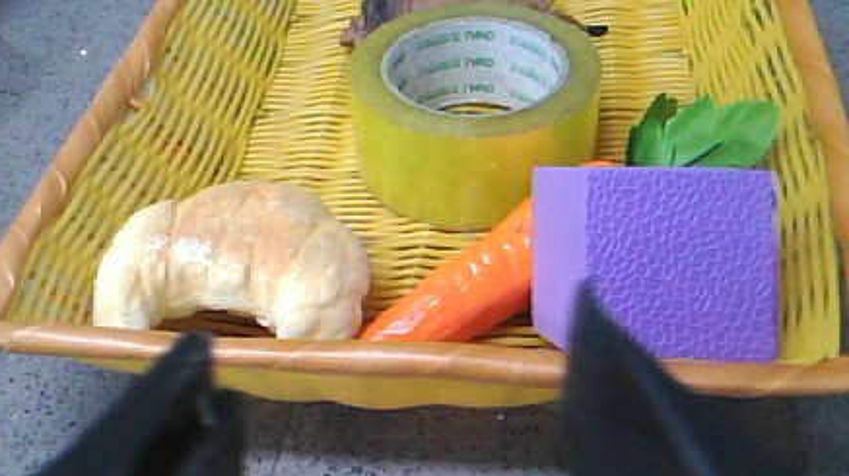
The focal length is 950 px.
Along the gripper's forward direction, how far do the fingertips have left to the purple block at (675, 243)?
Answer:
163 mm ahead.
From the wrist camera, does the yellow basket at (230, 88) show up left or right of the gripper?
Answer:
From what I can see, left.
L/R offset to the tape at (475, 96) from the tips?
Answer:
Maybe 43 mm to the right.
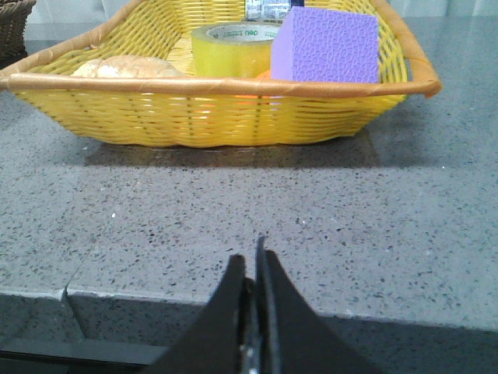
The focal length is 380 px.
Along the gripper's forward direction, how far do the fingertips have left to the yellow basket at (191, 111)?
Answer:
157 mm ahead.
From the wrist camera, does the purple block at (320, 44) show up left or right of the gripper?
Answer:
From what I can see, right.
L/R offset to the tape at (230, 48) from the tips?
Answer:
Maybe 19 mm to the left.
